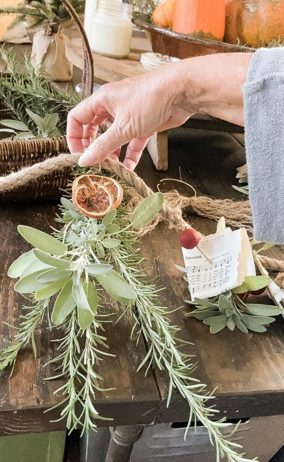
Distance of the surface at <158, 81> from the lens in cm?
about 59.0cm
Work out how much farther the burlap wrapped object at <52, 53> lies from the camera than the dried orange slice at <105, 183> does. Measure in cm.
about 40.9cm
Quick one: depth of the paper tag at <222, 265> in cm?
about 58.8cm
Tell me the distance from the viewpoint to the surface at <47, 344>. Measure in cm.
about 53.5cm
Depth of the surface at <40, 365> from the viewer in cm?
about 51.7cm
